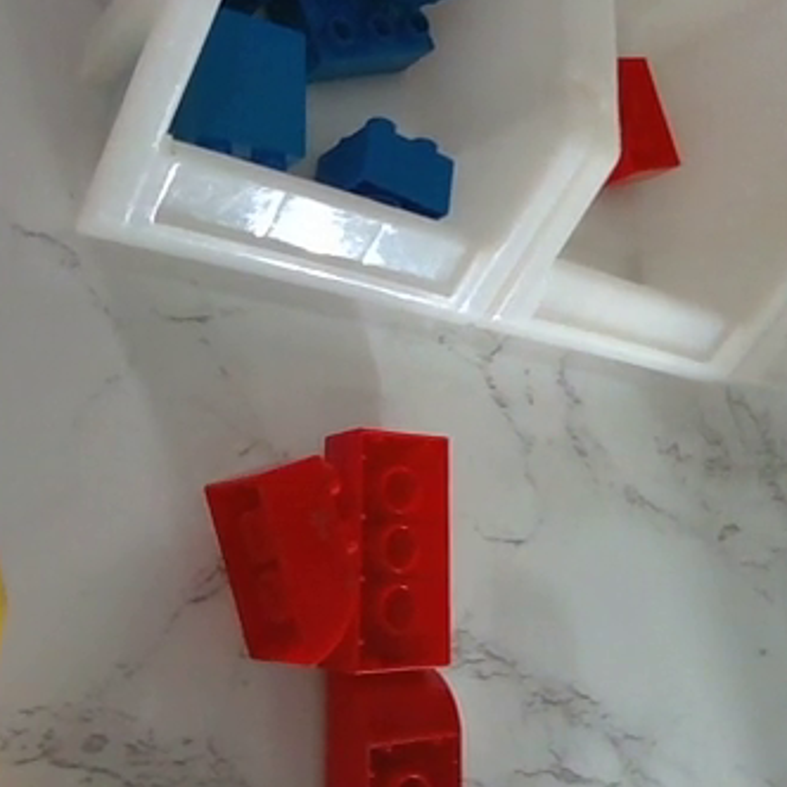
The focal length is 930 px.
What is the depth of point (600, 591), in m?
0.328
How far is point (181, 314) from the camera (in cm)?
25.7
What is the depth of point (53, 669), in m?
0.215
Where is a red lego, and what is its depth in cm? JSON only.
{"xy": [392, 724], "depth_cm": 24.1}
